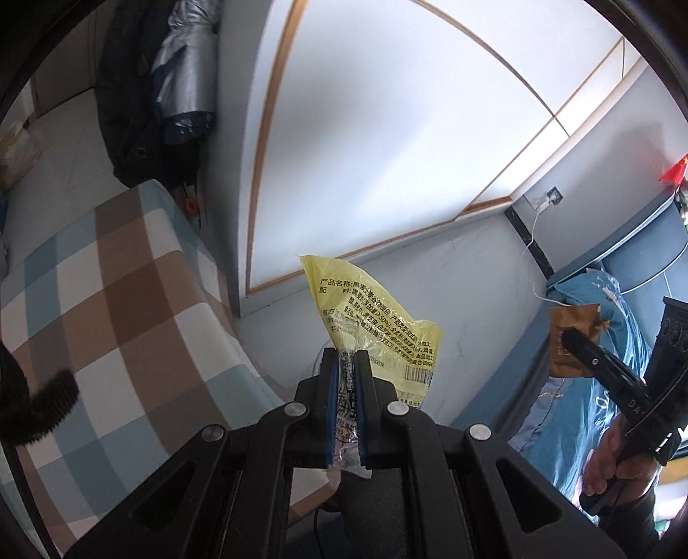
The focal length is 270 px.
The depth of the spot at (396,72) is 20.7 cm.
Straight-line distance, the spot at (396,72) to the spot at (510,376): 83.6 cm.
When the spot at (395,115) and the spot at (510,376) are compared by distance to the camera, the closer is the spot at (395,115).
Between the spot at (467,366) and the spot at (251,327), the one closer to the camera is the spot at (251,327).
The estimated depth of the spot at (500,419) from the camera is 53.4 cm.
